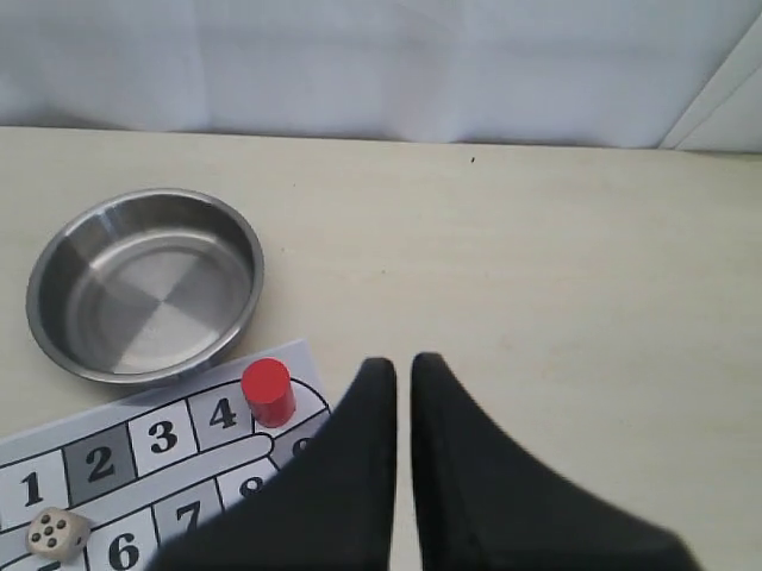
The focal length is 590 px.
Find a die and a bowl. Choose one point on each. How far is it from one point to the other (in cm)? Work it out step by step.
Die: at (60, 532), depth: about 38.3 cm
Bowl: at (144, 290), depth: about 51.2 cm
Difference across the image: about 15.0 cm
Depth difference = 51.2 - 38.3 = 12.9 cm
Distance = sqrt(difference across the image^2 + depth difference^2) = sqrt(15.0^2 + 12.9^2) = 19.8 cm
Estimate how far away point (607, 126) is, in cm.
61.4
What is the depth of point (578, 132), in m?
0.62
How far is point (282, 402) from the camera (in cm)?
42.1
